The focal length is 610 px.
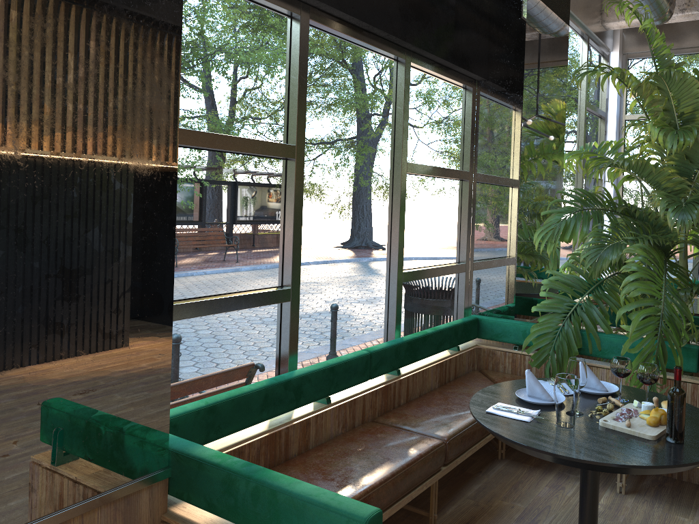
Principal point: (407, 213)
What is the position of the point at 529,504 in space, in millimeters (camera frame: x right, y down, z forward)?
(687, 1632, 3396)

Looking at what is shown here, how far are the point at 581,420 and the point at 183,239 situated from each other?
6.08 ft

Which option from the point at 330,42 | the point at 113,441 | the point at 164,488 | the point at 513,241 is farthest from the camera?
the point at 513,241

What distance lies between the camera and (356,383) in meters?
3.22

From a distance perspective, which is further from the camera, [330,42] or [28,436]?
[330,42]

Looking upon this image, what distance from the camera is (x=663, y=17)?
5958 mm

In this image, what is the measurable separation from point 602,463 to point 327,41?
2377 mm

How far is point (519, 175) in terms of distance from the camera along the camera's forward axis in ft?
14.7

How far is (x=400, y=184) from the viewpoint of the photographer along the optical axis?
12.4 feet

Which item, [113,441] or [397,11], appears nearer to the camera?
[113,441]

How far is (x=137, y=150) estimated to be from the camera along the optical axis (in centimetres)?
182

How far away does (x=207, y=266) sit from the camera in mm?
2609

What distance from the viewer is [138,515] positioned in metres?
1.87

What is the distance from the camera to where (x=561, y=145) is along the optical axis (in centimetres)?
526

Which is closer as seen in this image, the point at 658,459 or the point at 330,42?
the point at 658,459

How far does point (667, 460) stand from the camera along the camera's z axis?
2.22 metres

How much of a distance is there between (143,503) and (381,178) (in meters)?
2.24

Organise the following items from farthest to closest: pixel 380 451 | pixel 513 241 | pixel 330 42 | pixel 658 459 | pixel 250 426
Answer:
pixel 513 241
pixel 330 42
pixel 380 451
pixel 250 426
pixel 658 459

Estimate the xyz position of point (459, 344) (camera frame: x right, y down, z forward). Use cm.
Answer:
(36, 92, 424)

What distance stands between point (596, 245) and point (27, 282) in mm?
3412

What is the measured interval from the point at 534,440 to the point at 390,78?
2288mm

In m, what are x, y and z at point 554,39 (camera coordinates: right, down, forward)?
(1.21, -1.43, 5.00)

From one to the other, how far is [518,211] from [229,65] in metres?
2.49
